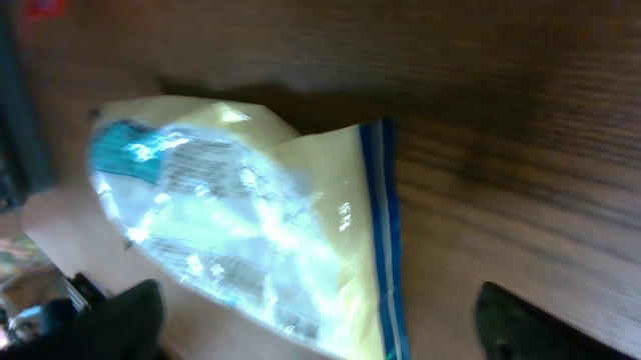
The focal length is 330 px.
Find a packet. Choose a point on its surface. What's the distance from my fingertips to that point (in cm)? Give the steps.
Where the fingertips would meet: at (316, 298), depth ≈ 9.5 cm
Packet: at (254, 205), depth ≈ 15.5 cm
Ahead = object depth - fingertip depth = 15.5 - 9.5 = 6.0 cm
Right of the fingertips ≈ -3.0 cm
Down from the fingertips ≈ -2.2 cm
Straight-line distance = √(ahead² + right² + down²) = √(6.0² + (-3.0)² + (-2.2)²) = 7.1 cm
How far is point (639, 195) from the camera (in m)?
0.092
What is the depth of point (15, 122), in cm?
41.6
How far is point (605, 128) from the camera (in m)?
0.092
